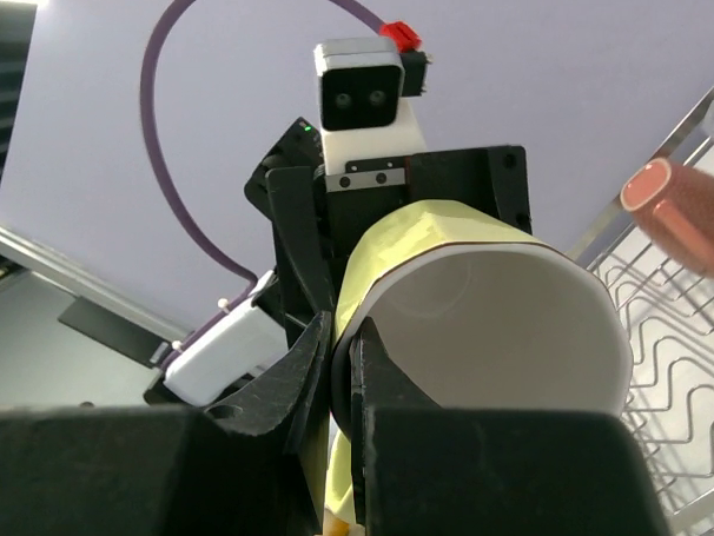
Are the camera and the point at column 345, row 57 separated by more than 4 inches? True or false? True
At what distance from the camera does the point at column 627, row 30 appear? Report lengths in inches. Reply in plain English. It's 21.6 inches away.
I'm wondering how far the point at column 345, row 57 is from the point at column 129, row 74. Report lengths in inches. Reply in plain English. I'd say 22.5 inches.
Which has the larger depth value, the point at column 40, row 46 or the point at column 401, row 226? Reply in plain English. It would be the point at column 40, row 46.
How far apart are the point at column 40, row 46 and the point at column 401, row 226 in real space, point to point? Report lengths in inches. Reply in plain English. Roughly 29.6 inches in a straight line.
